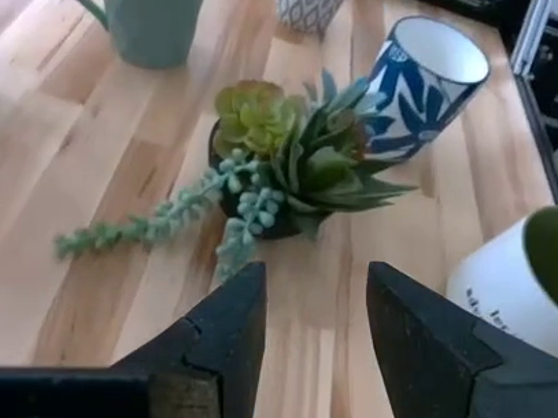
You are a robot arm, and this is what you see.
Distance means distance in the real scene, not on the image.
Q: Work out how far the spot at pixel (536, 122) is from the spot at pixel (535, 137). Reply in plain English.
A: Just about 1.2 inches.
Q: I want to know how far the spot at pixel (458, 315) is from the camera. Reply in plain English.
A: Estimated at 3.0 inches.
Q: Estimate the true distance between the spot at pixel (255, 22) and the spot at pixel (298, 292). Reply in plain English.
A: ~12.5 inches
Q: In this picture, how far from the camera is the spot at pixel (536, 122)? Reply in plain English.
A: About 20.5 inches.
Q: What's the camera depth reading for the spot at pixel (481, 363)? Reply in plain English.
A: Depth: 2.4 inches.
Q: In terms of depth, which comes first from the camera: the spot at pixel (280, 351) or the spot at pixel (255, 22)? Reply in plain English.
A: The spot at pixel (280, 351) sits closer.
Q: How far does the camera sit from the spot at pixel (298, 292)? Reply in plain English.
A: Maybe 12.1 inches.
